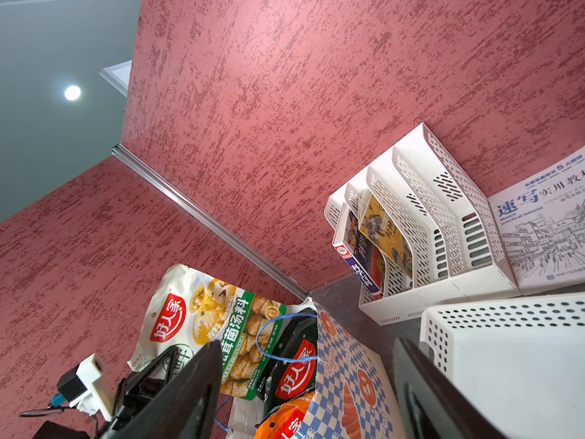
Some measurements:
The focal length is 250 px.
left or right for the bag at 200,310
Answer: left
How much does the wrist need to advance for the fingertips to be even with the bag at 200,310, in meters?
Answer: 0.257m
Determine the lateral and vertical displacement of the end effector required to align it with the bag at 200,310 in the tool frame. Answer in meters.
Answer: left by 0.188m and down by 0.249m
